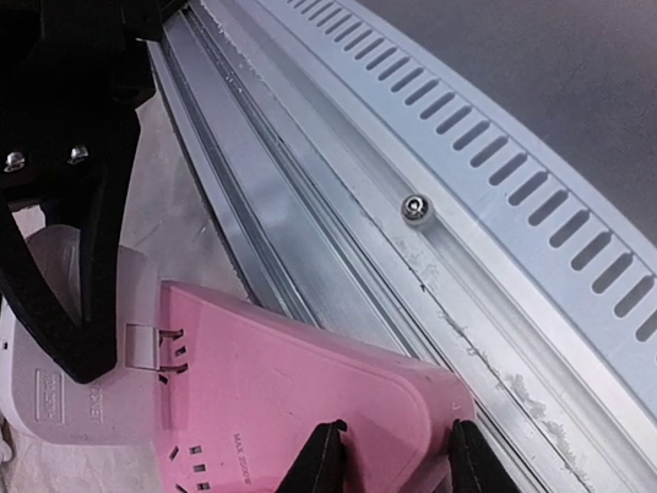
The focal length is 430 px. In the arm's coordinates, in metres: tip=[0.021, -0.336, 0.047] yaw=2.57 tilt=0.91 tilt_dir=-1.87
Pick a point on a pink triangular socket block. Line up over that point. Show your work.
Pink triangular socket block: at (269, 377)
Going straight down, the gripper lands at: (394, 439)
Error right in the picture ≈ -0.036 m
Error up in the picture ≈ 0.016 m
Picture right, in the arm's axes = (cos(yaw), sin(yaw)) = (cos(2.57), sin(2.57)) = (-0.841, 0.541)
Picture up, in the arm's axes = (-sin(yaw), cos(yaw)) = (-0.541, -0.841)
Move = error right × picture right + error up × picture up = -0.036 × (-0.841, 0.541) + 0.016 × (-0.541, -0.841) = (0.022, -0.033) m
Goal = tip + move = (0.021, -0.336) + (0.022, -0.033) = (0.043, -0.369) m
Length of the move = √(0.022² + (-0.033)²) = 0.040 m
Lined up to begin with (within 0.02 m)? 0.040 ≥ 0.02, so no
